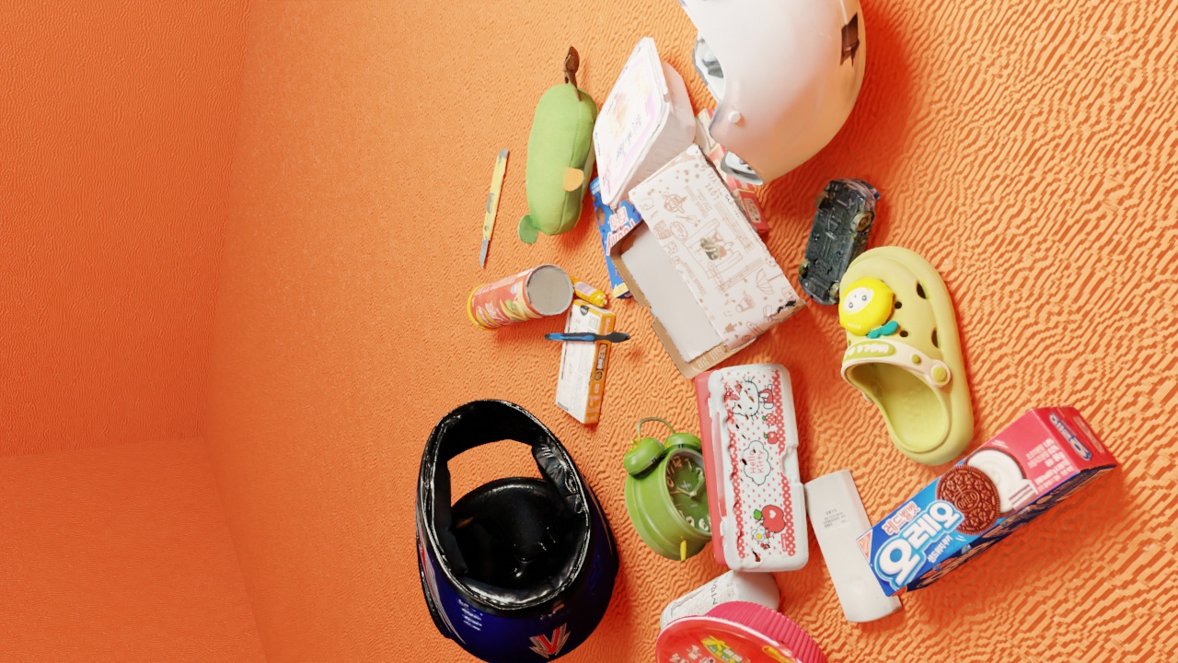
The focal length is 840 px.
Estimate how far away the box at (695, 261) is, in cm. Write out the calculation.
Endpoints: (640, 183), (748, 345)
True size ≈ 19.6 cm
Apparent size = √((748 − 640)² + (345 − 183)²) = 195 px
Depth = focal length × true size ÷ apparent size = 840 × 19.6 ÷ 195 = 84.4 cm
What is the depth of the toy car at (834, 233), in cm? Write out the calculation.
Endpoints: (854, 178), (822, 304)
True size ≈ 11.9 cm
Apparent size = √((854 − 822)² + (304 − 178)²) = 130 px
Depth = focal length × true size ÷ apparent size = 840 × 11.9 ÷ 130 = 76.9 cm
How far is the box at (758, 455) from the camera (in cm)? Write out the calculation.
Endpoints: (741, 365), (764, 571)
True size ≈ 20.8 cm
Apparent size = √((764 − 741)² + (571 − 365)²) = 207 px
Depth = focal length × true size ÷ apparent size = 840 × 20.8 ÷ 207 = 84.4 cm
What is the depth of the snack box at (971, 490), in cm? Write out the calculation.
Endpoints: (871, 567), (1090, 427)
True size ≈ 20.5 cm
Apparent size = √((1090 − 871)² + (567 − 427)²) = 260 px
Depth = focal length × true size ÷ apparent size = 840 × 20.5 ÷ 260 = 66.2 cm
